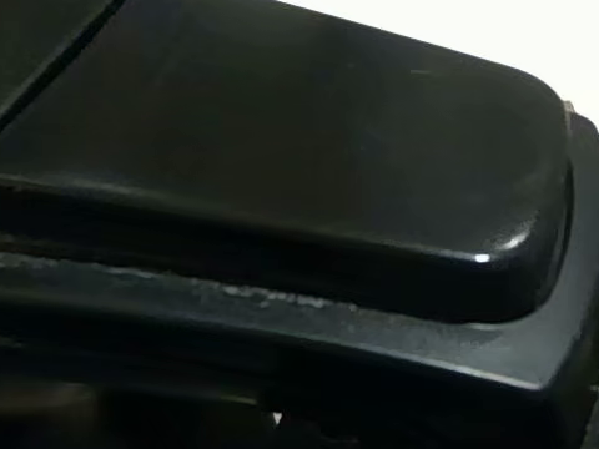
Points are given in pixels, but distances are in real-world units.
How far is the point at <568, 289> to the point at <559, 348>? 0.2 inches
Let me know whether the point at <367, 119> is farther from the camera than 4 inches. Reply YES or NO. NO
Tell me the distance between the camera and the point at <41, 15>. 3.0 inches
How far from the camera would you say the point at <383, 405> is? 2.5 inches
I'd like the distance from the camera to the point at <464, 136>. 2.7 inches
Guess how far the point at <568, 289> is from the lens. 2.5 inches
